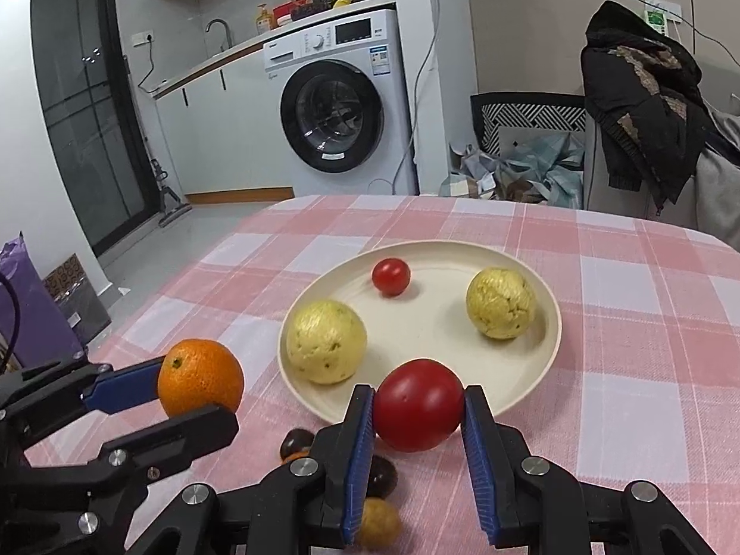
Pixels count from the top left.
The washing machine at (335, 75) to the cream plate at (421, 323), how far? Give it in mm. 1405 millimetres
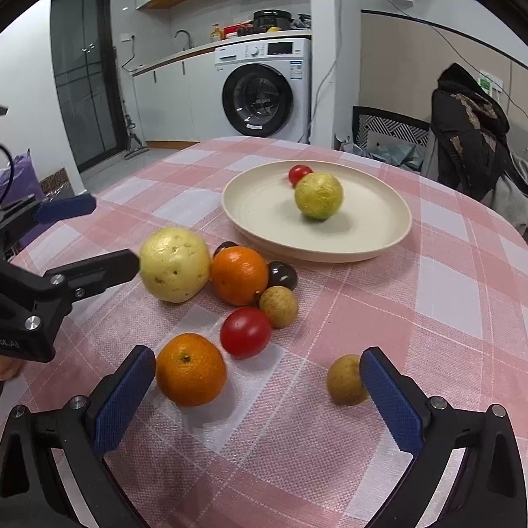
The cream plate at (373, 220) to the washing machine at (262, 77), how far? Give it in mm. 1459 millimetres
